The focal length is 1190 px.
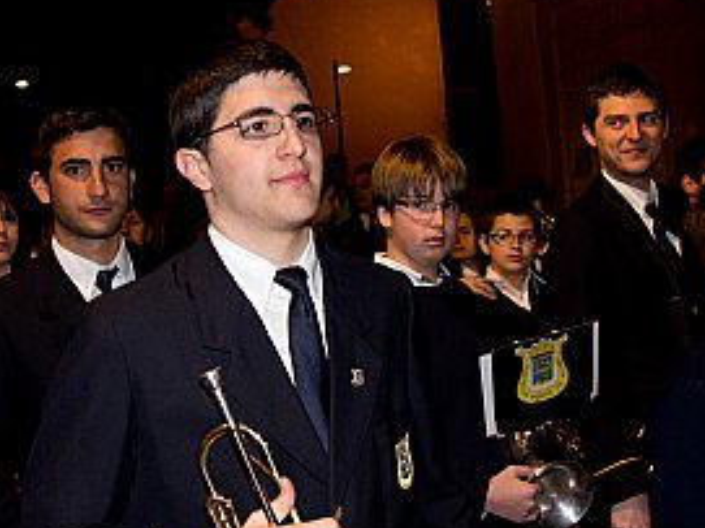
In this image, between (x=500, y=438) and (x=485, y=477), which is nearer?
(x=485, y=477)

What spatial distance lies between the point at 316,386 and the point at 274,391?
0.42ft

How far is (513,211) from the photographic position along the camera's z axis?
6294 mm

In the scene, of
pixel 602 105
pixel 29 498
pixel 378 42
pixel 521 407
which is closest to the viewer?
pixel 29 498

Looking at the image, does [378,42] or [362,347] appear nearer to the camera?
[362,347]

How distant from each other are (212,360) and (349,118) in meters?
31.5

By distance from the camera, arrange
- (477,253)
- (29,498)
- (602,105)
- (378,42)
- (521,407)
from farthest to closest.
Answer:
1. (378,42)
2. (477,253)
3. (602,105)
4. (521,407)
5. (29,498)

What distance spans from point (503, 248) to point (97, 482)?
13.3 ft

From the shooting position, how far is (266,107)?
8.89ft

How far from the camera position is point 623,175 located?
5191 mm

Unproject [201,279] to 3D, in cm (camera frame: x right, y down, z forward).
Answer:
(-34, 4, 271)

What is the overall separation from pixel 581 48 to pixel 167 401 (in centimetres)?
2201

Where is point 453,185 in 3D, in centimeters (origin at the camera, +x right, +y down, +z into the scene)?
(41, -32, 490)

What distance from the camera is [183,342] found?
102 inches

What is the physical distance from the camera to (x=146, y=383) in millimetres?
2534

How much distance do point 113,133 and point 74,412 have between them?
2.31 m

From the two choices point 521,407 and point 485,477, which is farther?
point 521,407

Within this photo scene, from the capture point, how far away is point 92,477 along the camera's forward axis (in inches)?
97.4

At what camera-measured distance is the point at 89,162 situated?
4.50 metres

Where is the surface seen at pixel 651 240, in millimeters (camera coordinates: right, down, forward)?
(1232, -101, 5047)

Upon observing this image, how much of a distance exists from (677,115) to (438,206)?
1670 cm

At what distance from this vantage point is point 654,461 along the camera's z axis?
11.2 feet

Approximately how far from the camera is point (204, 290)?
2681 millimetres
